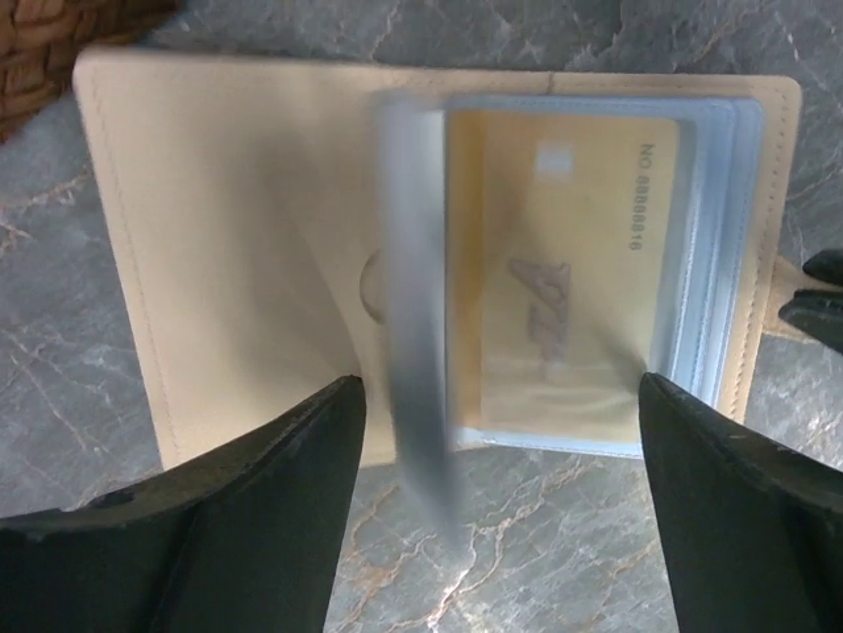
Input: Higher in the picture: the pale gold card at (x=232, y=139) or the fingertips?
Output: the pale gold card at (x=232, y=139)
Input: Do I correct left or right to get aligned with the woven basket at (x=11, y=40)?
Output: left
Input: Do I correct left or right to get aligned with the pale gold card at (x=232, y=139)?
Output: left
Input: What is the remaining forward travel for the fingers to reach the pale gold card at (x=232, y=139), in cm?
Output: 3.5
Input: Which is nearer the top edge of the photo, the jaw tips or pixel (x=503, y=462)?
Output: the jaw tips
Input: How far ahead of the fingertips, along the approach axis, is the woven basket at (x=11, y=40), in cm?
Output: 1.6
